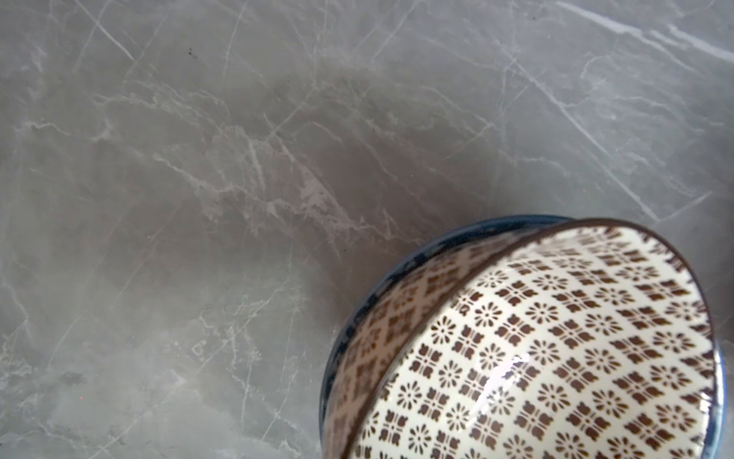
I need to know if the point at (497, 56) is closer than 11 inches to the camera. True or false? true
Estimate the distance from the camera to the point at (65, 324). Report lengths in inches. Roughly 7.0 inches from the viewpoint.
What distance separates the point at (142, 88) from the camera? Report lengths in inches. The camera is 6.4 inches from the point at (142, 88).
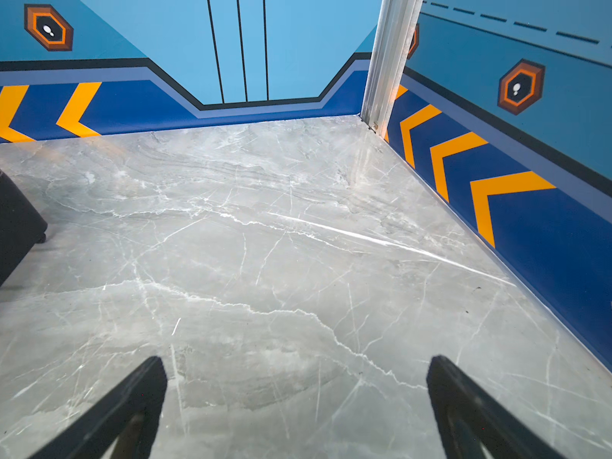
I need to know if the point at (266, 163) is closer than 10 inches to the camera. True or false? false
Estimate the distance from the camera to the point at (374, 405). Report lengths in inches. Roughly 6.4 inches from the viewpoint.
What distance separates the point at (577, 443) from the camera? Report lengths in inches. The camera is 6.2 inches from the point at (577, 443).
